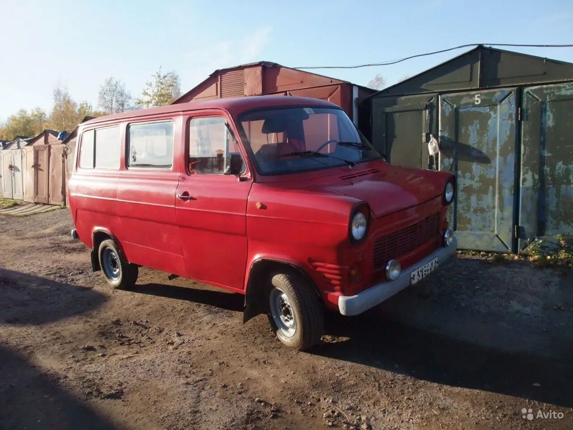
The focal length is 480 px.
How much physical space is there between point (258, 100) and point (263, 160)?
710 millimetres

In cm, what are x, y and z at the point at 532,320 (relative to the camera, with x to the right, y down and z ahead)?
(231, 99, 450)

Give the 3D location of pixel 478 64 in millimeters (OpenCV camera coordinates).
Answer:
(2615, -2054, 6531)

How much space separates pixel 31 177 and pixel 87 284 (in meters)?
11.4

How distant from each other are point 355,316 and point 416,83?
3865 millimetres

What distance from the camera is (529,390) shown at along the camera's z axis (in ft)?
10.8

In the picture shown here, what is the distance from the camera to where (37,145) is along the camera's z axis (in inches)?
609

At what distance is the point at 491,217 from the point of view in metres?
6.40

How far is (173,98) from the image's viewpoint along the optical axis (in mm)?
34531

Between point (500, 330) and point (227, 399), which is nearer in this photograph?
point (227, 399)

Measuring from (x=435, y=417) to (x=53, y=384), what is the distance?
282cm

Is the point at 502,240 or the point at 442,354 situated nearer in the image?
the point at 442,354

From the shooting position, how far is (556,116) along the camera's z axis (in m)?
5.89

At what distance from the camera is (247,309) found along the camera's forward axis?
161 inches

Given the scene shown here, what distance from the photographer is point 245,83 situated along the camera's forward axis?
29.5 feet

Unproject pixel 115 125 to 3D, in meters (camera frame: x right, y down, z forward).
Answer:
(-2.01, -1.05, 5.64)

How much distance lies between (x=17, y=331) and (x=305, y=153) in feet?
11.1

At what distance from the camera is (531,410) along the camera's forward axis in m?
3.06

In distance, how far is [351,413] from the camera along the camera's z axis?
312cm

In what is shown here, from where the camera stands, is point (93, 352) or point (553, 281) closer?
point (93, 352)

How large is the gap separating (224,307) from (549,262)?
386 centimetres

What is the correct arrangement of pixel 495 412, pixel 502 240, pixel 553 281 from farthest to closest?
pixel 502 240, pixel 553 281, pixel 495 412

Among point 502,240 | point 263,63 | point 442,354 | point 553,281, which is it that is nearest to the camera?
point 442,354
